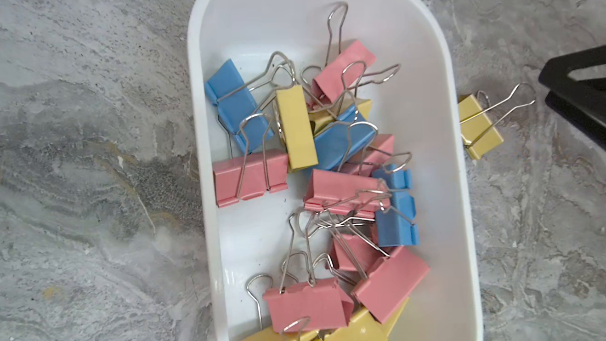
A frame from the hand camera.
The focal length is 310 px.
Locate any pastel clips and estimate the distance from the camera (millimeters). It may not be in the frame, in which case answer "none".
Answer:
(317, 193), 191 mm
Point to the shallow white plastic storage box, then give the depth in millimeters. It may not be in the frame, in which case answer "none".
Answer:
(264, 7), 177 mm
